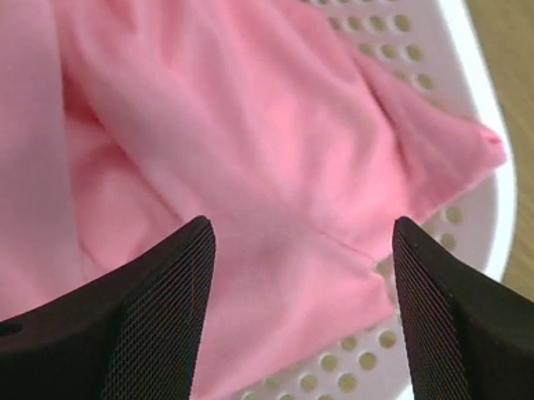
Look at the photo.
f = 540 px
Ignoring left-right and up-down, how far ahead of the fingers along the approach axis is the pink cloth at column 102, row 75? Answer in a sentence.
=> The gripper's remaining advance to be level with the pink cloth at column 102, row 75 is 0.052 m.
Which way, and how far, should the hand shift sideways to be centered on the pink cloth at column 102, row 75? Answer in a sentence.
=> The left-right offset of the pink cloth at column 102, row 75 with respect to the end effector is 0.066 m left.
